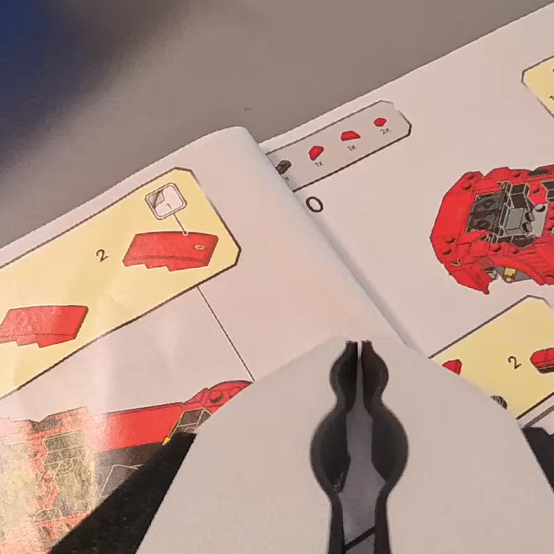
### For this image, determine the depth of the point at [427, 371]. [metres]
That's 0.11 metres.

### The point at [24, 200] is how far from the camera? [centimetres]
Close to 19 centimetres.

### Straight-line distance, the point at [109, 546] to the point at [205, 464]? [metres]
I get 0.02 metres.

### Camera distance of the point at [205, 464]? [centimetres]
Looks like 9 centimetres.

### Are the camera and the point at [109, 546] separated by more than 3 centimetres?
yes

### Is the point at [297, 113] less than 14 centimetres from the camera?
no

